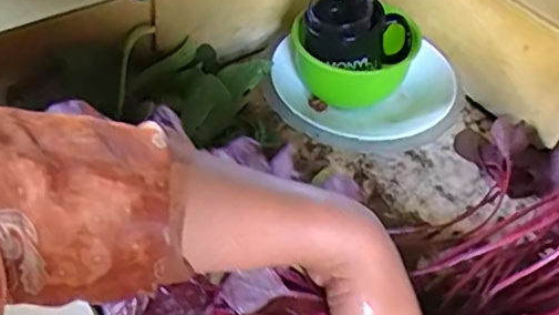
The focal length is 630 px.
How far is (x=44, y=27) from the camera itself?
56.0cm

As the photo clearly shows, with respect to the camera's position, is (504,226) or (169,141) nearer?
(169,141)

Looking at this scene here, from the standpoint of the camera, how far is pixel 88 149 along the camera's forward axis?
0.935 ft

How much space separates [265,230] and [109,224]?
83 millimetres

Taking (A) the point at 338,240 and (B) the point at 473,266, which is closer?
(A) the point at 338,240

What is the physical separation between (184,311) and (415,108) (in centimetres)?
40.1

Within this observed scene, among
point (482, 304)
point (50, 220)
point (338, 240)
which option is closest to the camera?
point (50, 220)

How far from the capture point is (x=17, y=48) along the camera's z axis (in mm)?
554

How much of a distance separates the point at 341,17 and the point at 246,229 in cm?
40.0

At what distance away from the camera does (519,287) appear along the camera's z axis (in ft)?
1.850

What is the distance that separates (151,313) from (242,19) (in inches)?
16.82

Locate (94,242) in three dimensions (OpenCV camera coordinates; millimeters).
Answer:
(-85, 39, 287)

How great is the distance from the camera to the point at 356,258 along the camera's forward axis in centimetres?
34.9

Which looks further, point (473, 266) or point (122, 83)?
point (122, 83)

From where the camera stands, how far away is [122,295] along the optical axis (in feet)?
1.020

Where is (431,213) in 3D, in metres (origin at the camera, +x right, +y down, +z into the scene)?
(0.149, 0.055, 0.646)

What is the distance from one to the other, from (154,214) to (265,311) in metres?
0.108

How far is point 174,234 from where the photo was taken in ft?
0.982

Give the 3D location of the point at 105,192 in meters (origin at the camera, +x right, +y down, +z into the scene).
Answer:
(-0.079, 0.016, 0.281)

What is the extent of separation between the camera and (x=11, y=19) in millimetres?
563

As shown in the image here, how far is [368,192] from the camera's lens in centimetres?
64.8

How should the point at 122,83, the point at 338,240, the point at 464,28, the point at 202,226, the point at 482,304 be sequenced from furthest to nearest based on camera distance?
the point at 464,28 > the point at 122,83 > the point at 482,304 > the point at 338,240 > the point at 202,226

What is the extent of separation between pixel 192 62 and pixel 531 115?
368 mm
